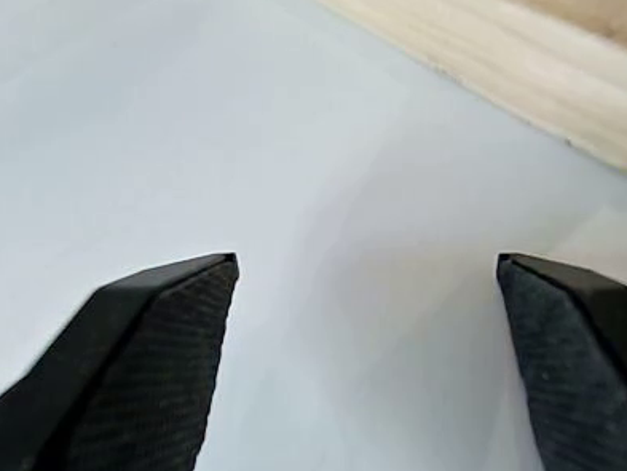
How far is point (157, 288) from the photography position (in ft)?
0.24

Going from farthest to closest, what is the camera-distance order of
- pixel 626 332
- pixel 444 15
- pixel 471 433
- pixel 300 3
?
pixel 300 3, pixel 444 15, pixel 471 433, pixel 626 332

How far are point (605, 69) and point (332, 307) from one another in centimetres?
7.8

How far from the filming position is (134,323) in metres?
0.07

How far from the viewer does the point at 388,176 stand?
125 mm

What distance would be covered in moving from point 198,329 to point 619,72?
0.316 ft

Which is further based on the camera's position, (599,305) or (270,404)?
(270,404)

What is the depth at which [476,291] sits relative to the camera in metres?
0.10

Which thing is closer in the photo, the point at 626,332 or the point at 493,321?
the point at 626,332

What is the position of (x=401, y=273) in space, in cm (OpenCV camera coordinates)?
(2.0, 0.9, 11.0)

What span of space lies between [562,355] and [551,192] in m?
0.05

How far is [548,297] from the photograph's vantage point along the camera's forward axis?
2.86 inches

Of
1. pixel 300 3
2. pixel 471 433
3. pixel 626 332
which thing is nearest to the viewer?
pixel 626 332

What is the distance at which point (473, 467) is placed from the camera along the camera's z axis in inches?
3.43

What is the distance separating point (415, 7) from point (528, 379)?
0.11 m

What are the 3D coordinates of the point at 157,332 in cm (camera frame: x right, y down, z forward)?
(-2.2, 1.4, 7.1)

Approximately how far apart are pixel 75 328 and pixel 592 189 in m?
0.11

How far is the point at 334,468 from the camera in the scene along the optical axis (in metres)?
0.09

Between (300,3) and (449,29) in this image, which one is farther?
(300,3)

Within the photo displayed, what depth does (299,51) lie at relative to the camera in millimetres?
162

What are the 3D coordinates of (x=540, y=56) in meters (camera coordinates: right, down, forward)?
(0.053, -0.042, 0.109)

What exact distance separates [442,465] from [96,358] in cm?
6.4

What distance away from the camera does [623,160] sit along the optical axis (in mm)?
104
